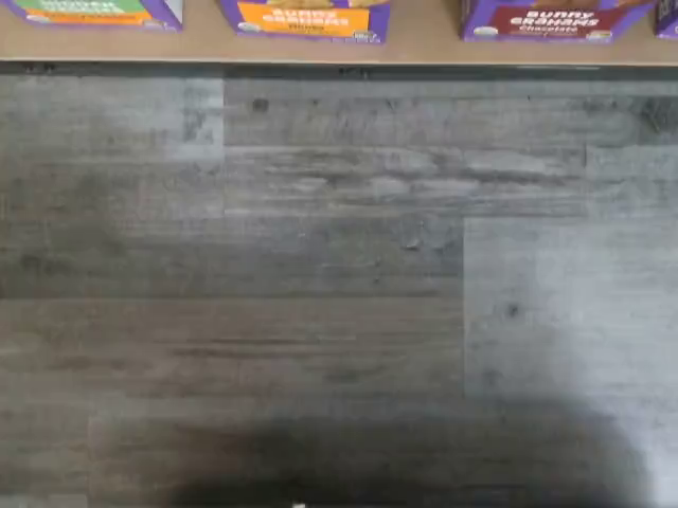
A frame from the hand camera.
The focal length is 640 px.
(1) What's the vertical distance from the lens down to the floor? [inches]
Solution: 26.0 in
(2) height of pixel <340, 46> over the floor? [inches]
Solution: 2.7 in
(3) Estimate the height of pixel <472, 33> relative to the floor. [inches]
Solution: 3.6 in
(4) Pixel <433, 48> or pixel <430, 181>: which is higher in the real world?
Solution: Pixel <433, 48>
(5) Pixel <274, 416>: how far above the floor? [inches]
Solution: 0.0 in
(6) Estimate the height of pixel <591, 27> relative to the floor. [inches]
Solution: 4.4 in
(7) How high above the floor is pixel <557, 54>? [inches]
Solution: 2.7 in
